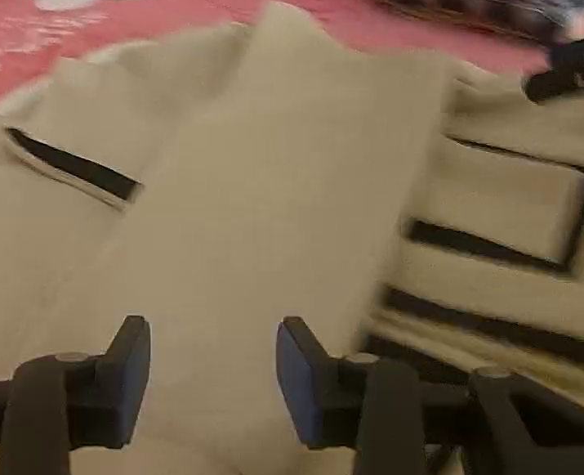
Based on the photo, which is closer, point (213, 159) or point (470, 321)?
point (470, 321)

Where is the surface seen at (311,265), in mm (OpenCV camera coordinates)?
(8, 12, 258)

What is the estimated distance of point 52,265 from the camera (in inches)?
11.97

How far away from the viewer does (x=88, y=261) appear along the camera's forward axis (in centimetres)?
30.4

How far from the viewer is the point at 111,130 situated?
394 millimetres

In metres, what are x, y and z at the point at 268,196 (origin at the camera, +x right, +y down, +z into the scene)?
(-0.011, -0.020, 0.293)

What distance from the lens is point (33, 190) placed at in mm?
354

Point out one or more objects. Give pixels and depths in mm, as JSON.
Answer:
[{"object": "cream garment", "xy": [271, 194], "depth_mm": 294}]

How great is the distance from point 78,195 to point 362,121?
172 millimetres

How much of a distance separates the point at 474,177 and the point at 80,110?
27.6cm

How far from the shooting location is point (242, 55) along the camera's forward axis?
40.3 cm

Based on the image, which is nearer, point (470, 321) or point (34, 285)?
point (470, 321)

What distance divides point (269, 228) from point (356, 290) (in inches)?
2.24

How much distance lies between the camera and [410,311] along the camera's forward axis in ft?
0.79

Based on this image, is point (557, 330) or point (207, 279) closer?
point (557, 330)

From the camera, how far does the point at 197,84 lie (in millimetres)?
410

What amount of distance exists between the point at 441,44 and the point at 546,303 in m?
0.32

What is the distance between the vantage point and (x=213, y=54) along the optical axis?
42.3 cm
